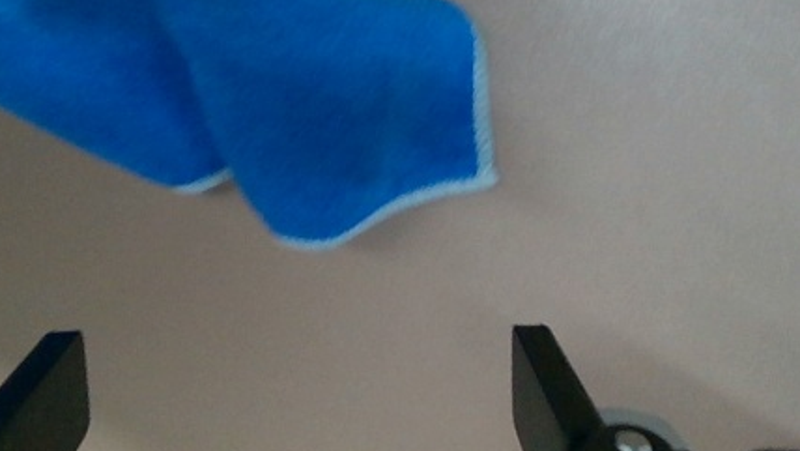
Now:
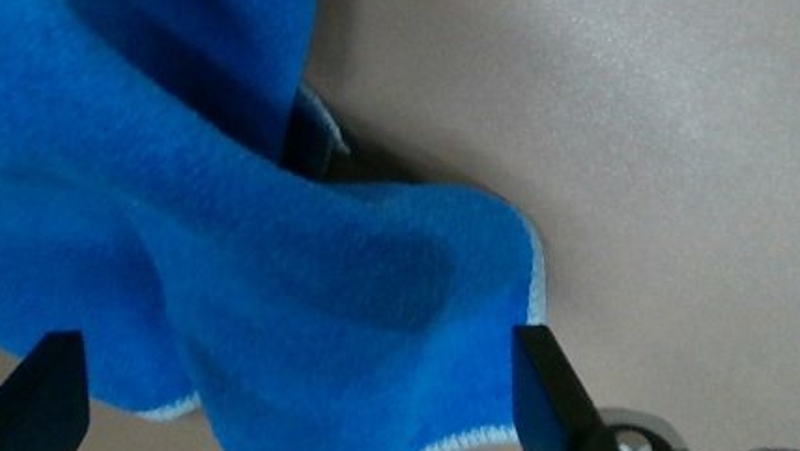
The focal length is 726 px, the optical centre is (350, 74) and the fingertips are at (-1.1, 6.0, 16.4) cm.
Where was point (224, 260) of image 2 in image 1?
[233, 19]
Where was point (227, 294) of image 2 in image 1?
[238, 51]
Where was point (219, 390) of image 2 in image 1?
[237, 138]
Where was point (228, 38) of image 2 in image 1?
out of view
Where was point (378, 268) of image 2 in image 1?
[349, 30]
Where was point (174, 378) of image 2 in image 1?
[205, 156]
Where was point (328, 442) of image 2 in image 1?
[320, 170]
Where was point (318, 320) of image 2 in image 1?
[305, 61]
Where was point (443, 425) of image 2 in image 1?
[413, 181]
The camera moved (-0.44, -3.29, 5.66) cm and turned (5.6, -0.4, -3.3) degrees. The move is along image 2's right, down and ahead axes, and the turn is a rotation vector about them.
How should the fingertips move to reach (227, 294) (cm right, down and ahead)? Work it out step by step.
In image 1: (238, 51)
Lens distortion: small
Without the rotation = (238, 51) rotated by (-5.6, 0.4, 3.3) degrees = (243, 116)
Parallax in y = 116 - 294 = -178 px
Pixels from centre = 116 - 74 = 42 px
Depth = (focal length * move down - pixels from centre * move ahead) / parallax = (726 * (-3.29) - 42 * 5.66) / (-178) = (-2388.54 - 237.72) / (-178) = -2626.26 / (-178) = 14.8 cm
Right of the camera = (x - centre x) * depth / focal length = (227 - 350) * 14.8 / 726 = -2.5 cm
Down from the camera = (y - centre y) * depth / focal length = (294 - 74) * 14.8 / 726 = 4.5 cm
From the fingertips = (right, down, depth) - fingertips = (-2.5, 4.5, 14.8) - (-1.1, 6.0, 16.4) = (-1.4, -1.5, -1.6) cm
Between the fingers? maybe
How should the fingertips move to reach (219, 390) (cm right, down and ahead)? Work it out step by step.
In image 1: (237, 138)
Lens distortion: small
Without the rotation = (237, 138) rotated by (-5.6, 0.4, 3.3) degrees = (235, 204)
Parallax in y = 204 - 390 = -186 px
Pixels from centre = 204 - 74 = 130 px
Depth = (focal length * move down - pixels from centre * move ahead) / parallax = (726 * (-3.29) - 130 * 5.66) / (-186) = (-2388.54 - 735.8) / (-186) = -3124.34 / (-186) = 16.8 cm
Right of the camera = (x - centre x) * depth / focal length = (219 - 350) * 16.8 / 726 = -3.0 cm
Down from the camera = (y - centre y) * depth / focal length = (390 - 74) * 16.8 / 726 = 7.3 cm
From the fingertips = (right, down, depth) - fingertips = (-3.0, 7.3, 16.8) - (-1.1, 6.0, 16.4) = (-1.9, 1.3, 0.4) cm
Between the fingers? maybe
